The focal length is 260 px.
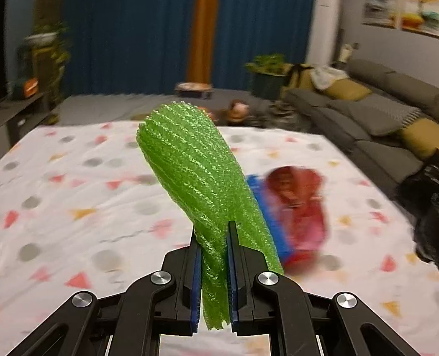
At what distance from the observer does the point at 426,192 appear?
0.126 metres

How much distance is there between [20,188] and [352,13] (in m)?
3.682

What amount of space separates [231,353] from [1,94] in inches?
80.89

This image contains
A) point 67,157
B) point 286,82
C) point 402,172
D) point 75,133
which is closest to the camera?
point 67,157

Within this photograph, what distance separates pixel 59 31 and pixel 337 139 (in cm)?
246.9

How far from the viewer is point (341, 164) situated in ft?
1.724

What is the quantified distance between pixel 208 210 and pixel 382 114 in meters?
2.077

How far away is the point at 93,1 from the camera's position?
2.259 meters

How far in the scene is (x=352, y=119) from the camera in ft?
5.778

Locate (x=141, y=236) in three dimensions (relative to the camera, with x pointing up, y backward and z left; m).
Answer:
(-0.071, -0.291, 0.093)

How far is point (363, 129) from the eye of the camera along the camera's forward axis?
1633mm

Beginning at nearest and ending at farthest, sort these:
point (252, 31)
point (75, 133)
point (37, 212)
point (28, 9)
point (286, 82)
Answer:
point (37, 212) < point (75, 133) < point (28, 9) < point (286, 82) < point (252, 31)

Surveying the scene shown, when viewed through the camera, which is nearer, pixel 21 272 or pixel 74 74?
pixel 21 272

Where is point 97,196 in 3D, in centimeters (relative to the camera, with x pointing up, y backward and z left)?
(-2.9, -34.0, 17.6)

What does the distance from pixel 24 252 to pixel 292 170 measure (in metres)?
0.351

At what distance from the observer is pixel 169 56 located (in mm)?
2847

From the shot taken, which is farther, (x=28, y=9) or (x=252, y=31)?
(x=252, y=31)

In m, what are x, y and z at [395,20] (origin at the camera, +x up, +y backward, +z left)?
(1.639, -1.835, -1.890)

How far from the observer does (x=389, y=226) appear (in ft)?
1.155

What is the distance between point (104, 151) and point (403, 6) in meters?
2.979

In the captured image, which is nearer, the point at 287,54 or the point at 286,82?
the point at 286,82

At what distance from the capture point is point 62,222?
0.933 ft

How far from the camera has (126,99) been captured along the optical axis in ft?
9.341
